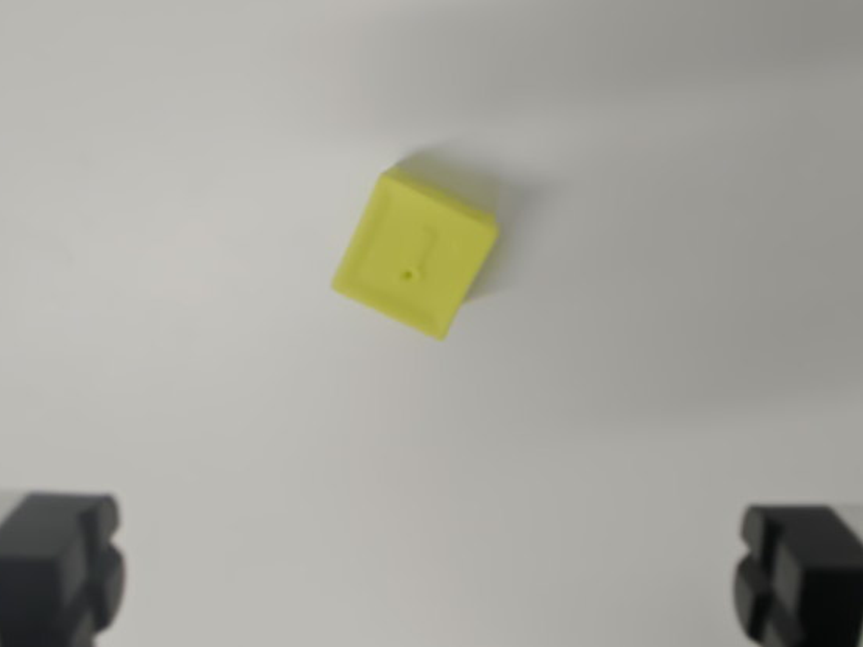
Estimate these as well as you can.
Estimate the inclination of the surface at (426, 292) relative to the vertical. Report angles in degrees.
85

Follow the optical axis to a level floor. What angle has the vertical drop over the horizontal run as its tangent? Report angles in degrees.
75

